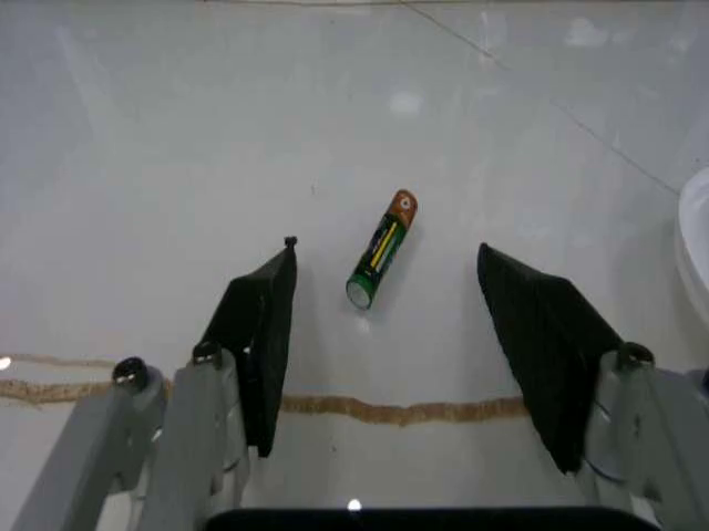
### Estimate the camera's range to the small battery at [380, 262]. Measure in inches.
The camera is 4.6 in from the small battery at [380, 262].

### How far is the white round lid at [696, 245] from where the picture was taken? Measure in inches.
I'd say 4.7 in.

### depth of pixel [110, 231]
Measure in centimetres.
13.8 cm, roughly.

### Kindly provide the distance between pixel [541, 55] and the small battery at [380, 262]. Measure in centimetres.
roughly 16.5 cm

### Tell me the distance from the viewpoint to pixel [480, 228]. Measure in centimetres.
It's 13.1 cm away.

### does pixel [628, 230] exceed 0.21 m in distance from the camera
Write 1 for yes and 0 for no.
0

